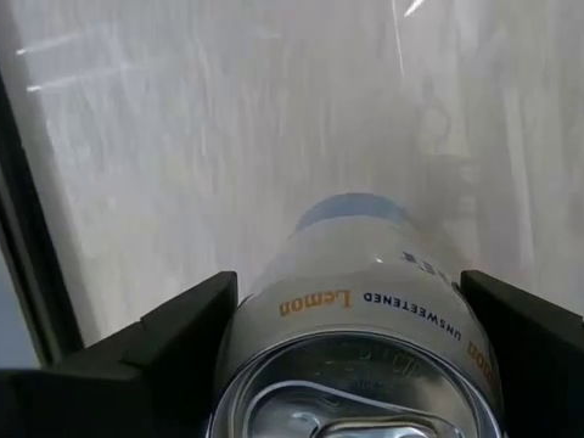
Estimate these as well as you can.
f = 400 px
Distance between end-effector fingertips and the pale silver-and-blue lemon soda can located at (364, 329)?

0.038 metres

